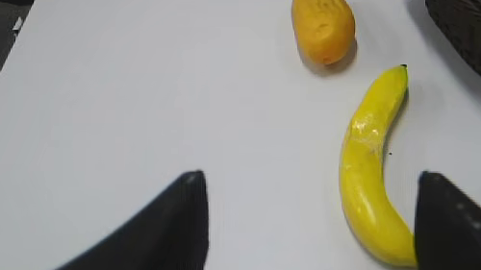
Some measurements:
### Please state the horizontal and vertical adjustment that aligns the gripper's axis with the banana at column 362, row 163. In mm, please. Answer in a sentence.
In the end effector's frame, pointing the fingers straight at the banana at column 362, row 163 calls for a shift of 43 mm to the right and 119 mm down.

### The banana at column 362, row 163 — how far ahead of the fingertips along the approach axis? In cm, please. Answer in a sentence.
The gripper's remaining advance to be level with the banana at column 362, row 163 is 22.4 cm.

